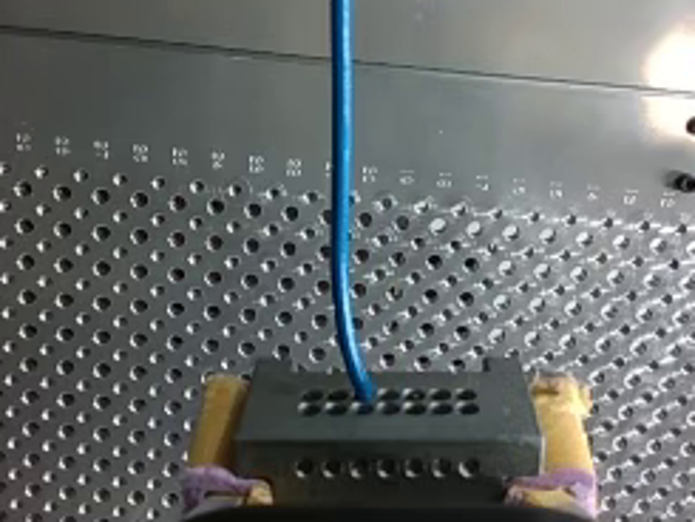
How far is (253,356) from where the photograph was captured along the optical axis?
19.17 inches

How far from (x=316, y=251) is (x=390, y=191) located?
0.171ft

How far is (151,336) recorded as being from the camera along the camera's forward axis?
1.589 feet

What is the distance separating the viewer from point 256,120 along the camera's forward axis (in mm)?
450

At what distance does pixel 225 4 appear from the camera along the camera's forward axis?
0.434m

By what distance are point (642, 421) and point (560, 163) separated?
0.164 meters

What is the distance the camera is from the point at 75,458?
1.660 ft

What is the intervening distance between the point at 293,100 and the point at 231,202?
0.064 metres

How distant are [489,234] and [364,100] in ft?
0.325

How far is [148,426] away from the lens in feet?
1.639

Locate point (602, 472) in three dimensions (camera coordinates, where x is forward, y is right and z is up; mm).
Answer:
(507, 154, -128)

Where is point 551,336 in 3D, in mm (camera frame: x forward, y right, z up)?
(482, 117, -43)

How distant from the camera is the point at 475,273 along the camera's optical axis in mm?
472

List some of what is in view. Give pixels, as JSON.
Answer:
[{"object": "dark grey rectangular connector", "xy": [387, 415]}]

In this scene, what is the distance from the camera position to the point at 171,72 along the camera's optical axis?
1.458ft
